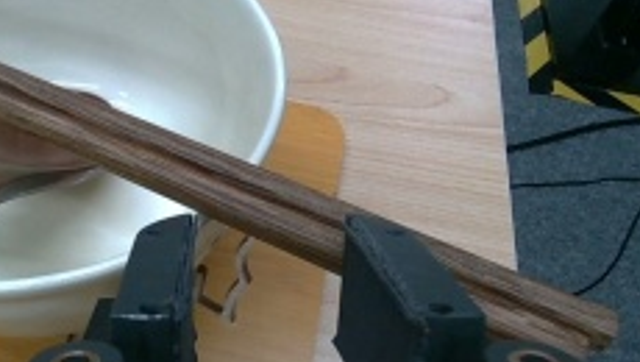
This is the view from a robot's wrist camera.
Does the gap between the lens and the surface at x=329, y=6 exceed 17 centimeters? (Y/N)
Y
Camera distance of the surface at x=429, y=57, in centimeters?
Roughly 26.9 centimeters.
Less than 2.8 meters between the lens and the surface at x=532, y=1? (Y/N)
Y
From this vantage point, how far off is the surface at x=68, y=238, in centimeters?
Roughly 17.4 centimeters from the viewpoint.
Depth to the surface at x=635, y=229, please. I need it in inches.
I'd estimate 42.1 inches.
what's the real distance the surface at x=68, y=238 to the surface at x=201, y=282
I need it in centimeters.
About 4.3 centimeters.
